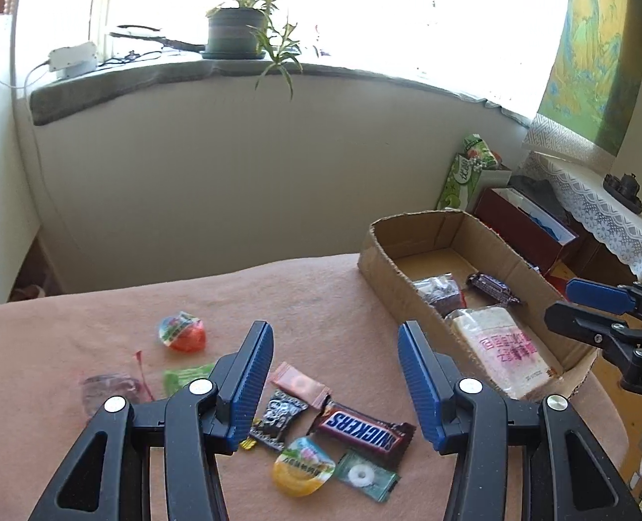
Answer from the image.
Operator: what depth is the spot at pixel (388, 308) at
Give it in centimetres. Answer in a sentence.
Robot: From the viewpoint of this photo, the spot at pixel (388, 308) is 30.9 cm away.
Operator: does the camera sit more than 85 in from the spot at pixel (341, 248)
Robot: No.
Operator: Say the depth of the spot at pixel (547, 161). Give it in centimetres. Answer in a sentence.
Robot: The estimated depth of the spot at pixel (547, 161) from the camera is 92.2 cm.
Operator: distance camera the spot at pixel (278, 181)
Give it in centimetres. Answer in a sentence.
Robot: Looking through the camera, the spot at pixel (278, 181) is about 70.4 cm away.
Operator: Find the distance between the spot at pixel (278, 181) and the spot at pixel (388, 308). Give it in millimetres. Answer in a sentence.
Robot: The distance of the spot at pixel (278, 181) from the spot at pixel (388, 308) is about 492 mm.
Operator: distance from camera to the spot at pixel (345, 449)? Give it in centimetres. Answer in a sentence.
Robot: The distance between the lens and the spot at pixel (345, 449) is 19.9 cm.
